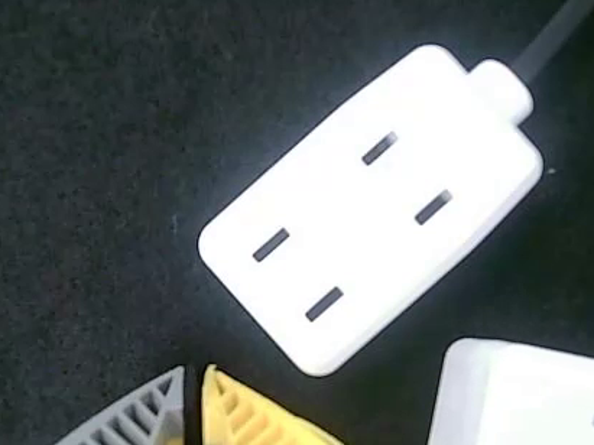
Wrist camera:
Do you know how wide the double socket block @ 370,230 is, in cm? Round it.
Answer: 3cm
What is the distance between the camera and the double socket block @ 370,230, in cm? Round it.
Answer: 10cm
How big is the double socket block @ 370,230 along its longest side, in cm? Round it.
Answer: 6cm
